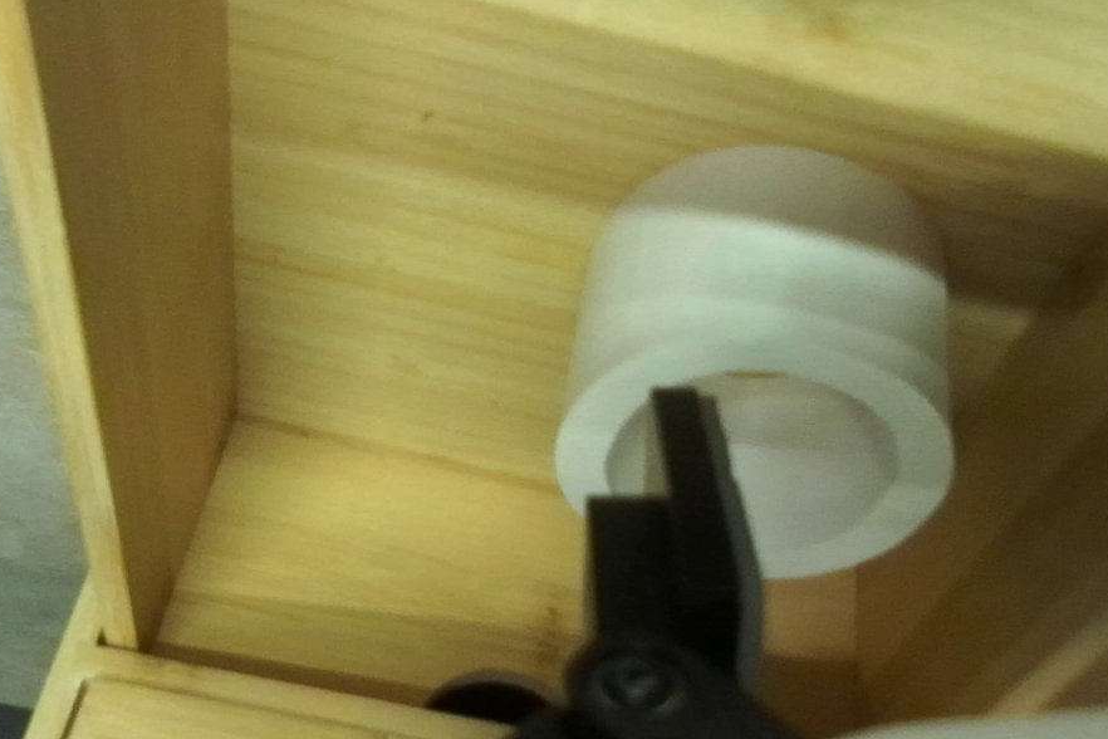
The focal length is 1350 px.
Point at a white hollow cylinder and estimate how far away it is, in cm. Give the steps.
Pixel: (763, 290)
Opposite edges: (579, 325), (947, 392)
Size in the image = √((947 - 579)² + (392 - 325)²) = 374 px
Actual size ≈ 5.8 cm
Distance = focal length · actual size / size in the image = 1350 · 5.8 / 374 = 20.9 cm
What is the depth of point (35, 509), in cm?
39.3
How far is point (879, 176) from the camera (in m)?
0.21
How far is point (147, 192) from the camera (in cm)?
18.8
